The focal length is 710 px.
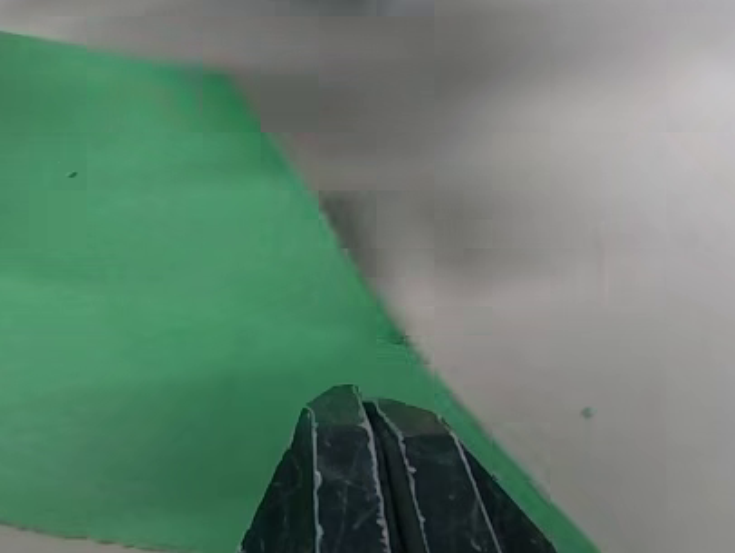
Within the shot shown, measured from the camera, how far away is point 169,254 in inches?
4.67

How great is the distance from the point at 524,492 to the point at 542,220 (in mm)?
54

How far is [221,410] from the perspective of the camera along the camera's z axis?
10.4 centimetres

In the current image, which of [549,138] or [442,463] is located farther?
[549,138]

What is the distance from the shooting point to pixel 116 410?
103 millimetres

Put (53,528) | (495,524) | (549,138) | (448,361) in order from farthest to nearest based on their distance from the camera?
(549,138) → (448,361) → (53,528) → (495,524)

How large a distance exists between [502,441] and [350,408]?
0.032 m

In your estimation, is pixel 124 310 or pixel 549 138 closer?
pixel 124 310

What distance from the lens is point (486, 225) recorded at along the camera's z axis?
0.426 ft

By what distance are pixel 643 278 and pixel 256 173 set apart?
7.1 centimetres

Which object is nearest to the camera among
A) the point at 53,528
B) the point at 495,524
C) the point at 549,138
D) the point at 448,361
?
the point at 495,524

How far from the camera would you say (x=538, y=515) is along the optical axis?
0.096 m

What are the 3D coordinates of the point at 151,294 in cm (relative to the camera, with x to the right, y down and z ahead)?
(-3.5, 0.3, 11.4)

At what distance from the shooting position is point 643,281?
0.412ft

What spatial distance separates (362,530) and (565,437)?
51mm

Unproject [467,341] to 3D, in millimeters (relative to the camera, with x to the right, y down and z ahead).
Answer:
(16, 11, 114)

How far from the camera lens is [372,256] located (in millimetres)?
122

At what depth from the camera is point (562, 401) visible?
109mm

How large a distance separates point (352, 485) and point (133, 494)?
43 mm

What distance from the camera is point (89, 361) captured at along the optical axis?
107 millimetres

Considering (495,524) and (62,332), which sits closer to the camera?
(495,524)

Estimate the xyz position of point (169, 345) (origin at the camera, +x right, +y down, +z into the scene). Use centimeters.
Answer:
(-3.1, 1.1, 10.9)

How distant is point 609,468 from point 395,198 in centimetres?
5.9
